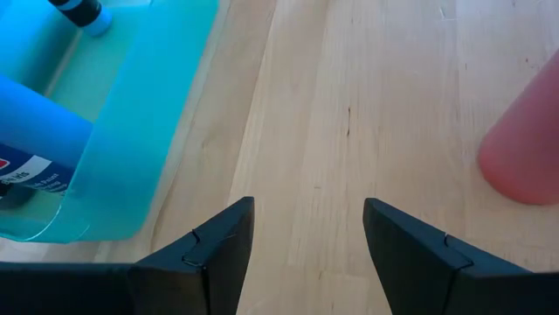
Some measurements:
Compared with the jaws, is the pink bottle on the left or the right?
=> Right.
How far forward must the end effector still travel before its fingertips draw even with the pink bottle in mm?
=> 22 mm.
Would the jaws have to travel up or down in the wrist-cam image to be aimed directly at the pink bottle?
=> Up.
